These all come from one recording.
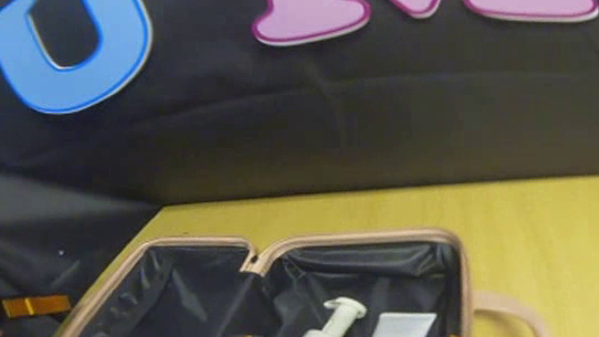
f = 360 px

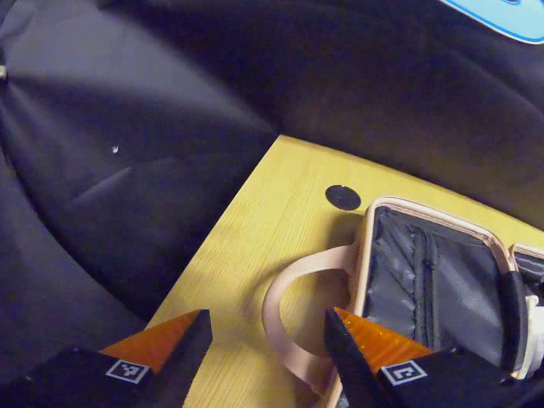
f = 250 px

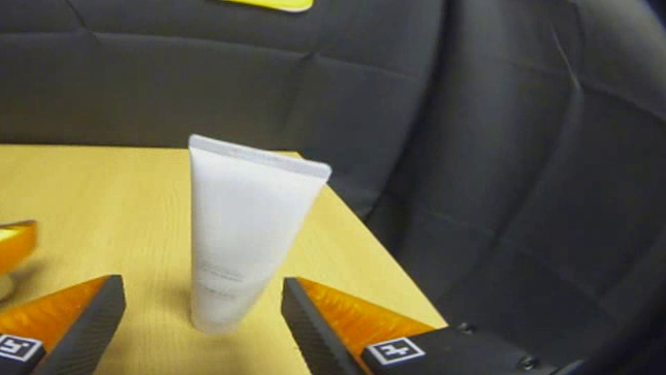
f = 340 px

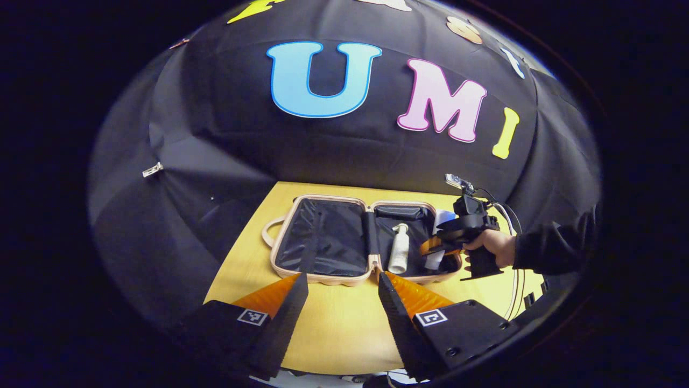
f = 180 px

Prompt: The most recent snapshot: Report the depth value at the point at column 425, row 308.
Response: About 3 in from the camera.

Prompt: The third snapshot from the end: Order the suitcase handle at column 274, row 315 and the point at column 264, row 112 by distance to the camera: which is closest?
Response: The nearer one is the suitcase handle at column 274, row 315.

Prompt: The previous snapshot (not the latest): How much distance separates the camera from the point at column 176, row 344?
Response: I'd say 7 in.

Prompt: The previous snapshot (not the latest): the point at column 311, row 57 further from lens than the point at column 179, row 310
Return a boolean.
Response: True

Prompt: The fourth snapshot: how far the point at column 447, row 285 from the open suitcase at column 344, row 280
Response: Just about 12 in.

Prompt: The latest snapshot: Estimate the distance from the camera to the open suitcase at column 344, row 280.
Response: Estimated at 13 in.

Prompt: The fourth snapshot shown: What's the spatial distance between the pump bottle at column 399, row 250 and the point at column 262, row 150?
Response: The distance is about 23 in.

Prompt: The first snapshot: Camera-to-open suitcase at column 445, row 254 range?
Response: Somewhere near 13 in.

